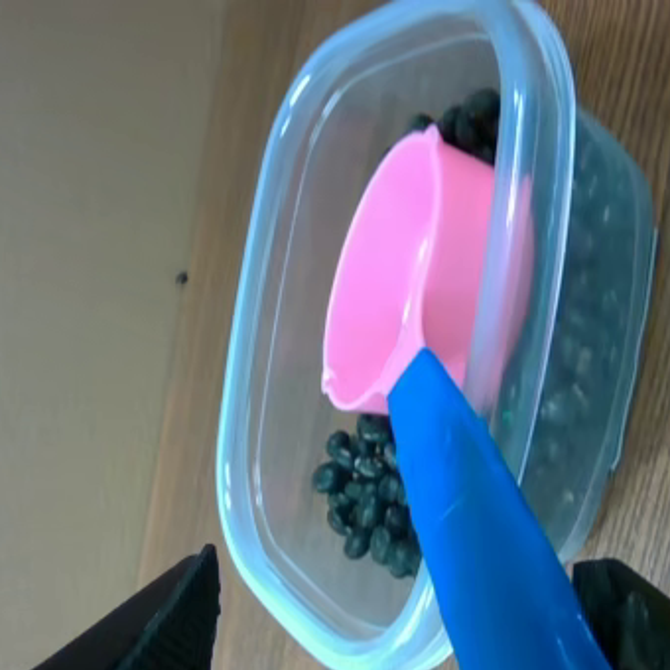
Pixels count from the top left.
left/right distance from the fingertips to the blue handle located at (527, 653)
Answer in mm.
For the blue handle located at (527, 653): 16 mm to the right.
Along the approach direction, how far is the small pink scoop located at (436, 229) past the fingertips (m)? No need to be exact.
Still 0.07 m.
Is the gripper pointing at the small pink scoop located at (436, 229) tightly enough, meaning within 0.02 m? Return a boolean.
False
